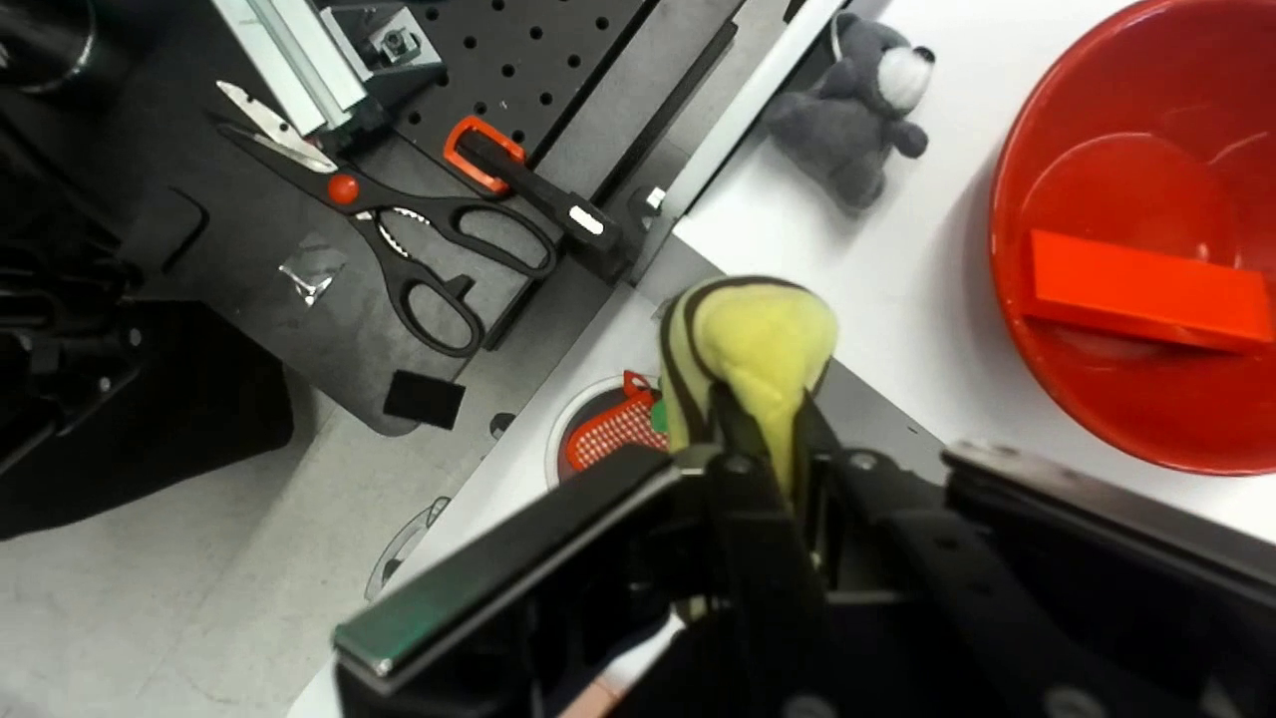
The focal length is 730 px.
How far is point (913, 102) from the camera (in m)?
0.246
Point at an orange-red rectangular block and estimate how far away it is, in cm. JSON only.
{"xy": [1118, 290], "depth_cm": 26.3}
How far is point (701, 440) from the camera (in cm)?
16.6
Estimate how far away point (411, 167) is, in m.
0.393
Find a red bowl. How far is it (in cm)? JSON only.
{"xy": [1136, 168], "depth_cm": 28.4}
